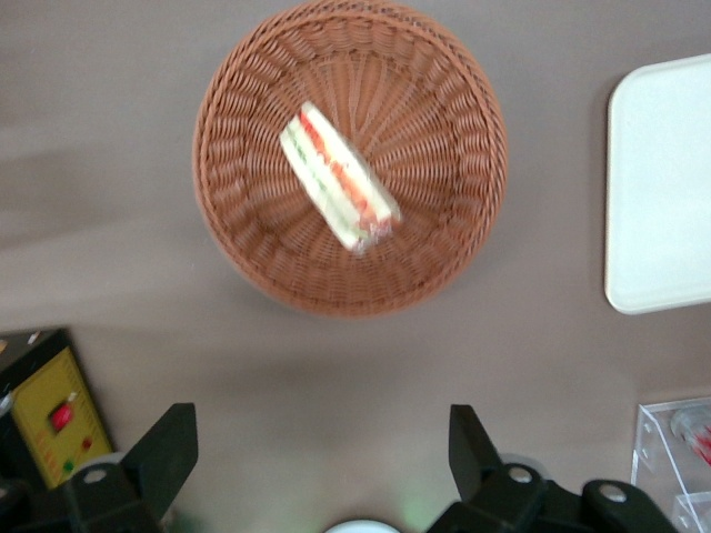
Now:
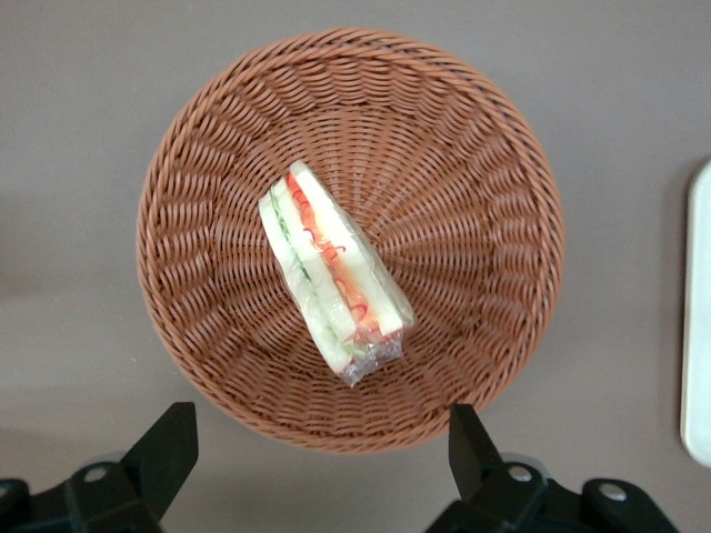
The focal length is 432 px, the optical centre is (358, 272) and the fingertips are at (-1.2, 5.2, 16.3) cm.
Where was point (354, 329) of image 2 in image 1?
[359, 219]
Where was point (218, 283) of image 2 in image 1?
[252, 201]
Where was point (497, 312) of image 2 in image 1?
[463, 207]
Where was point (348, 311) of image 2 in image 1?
[354, 207]
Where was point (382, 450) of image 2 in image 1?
[383, 313]
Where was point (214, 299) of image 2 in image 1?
[252, 213]
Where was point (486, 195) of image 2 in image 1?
[450, 118]
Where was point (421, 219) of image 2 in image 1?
[403, 140]
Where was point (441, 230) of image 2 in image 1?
[418, 147]
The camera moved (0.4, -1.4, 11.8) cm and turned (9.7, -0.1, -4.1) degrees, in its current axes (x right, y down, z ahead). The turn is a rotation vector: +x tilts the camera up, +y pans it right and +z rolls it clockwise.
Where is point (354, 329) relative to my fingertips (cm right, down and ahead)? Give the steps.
Same point in image 1: (359, 219)
Lens distortion: small
Without the rotation = (359, 219) rotated by (-9.7, 0.1, 4.1) degrees = (361, 293)
Disparity in y = 293 - 329 = -36 px
Pixels from centre = 293 - 272 = 21 px
Depth = (focal length * move down - pixels from centre * move ahead) / disparity = (432 * (-1.4) - 21 * 11.8) / (-36) = (-604.8 - 247.8) / (-36) = -852.6 / (-36) = 23.7 cm
Right of the camera = (x - centre x) * depth / focal length = (354 - 358) * 23.7 / 432 = -0.2 cm
Down from the camera = (y - centre y) * depth / focal length = (329 - 272) * 23.7 / 432 = 3.1 cm
From the fingertips = (right, down, depth) - fingertips = (-0.2, 3.1, 23.7) - (-1.2, 5.2, 16.3) = (1.0, -2.1, 7.4) cm
Between the fingers? no
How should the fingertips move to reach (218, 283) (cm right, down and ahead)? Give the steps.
Same point in image 1: (252, 201)
Lens distortion: small
Without the rotation = (252, 201) rotated by (-9.7, 0.1, 4.1) degrees = (257, 267)
Disparity in x = 257 - 218 = 39 px
Pixels from centre = 257 - 358 = -101 px
Depth = (focal length * move right - pixels from centre * move ahead) / disparity = (432 * 0.4 - (-101) * 11.8) / 39 = (172.8 - (-1191.8)) / 39 = 1364.6 / 39 = 35.0 cm
Right of the camera = (x - centre x) * depth / focal length = (218 - 358) * 35.0 / 432 = -11.3 cm
Down from the camera = (y - centre y) * depth / focal length = (283 - 272) * 35.0 / 432 = 0.9 cm
From the fingertips = (right, down, depth) - fingertips = (-11.3, 0.9, 35.0) - (-1.2, 5.2, 16.3) = (-10.1, -4.3, 18.7) cm
Between the fingers? no
